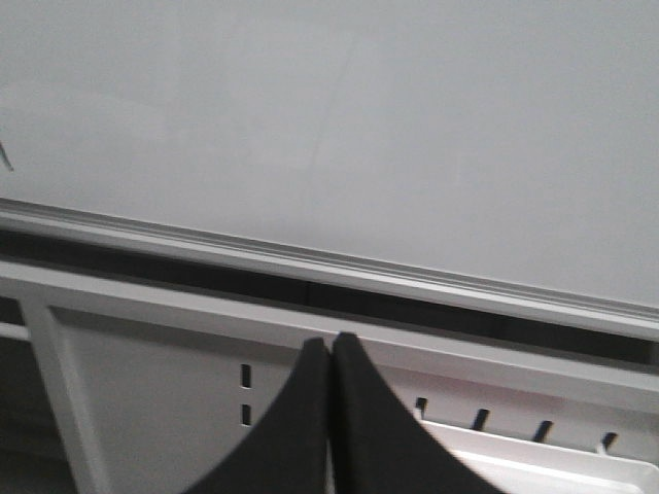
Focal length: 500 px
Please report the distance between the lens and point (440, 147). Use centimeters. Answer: 24.1 centimeters from the camera.
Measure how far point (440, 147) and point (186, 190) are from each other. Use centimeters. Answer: roughly 13.4 centimeters
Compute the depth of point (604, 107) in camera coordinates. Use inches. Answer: I'd estimate 8.7 inches.
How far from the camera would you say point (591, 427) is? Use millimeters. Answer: 324 millimeters from the camera.
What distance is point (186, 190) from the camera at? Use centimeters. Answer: Estimated at 27.1 centimeters.
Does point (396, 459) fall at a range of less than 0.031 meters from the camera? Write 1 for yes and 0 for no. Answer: 0
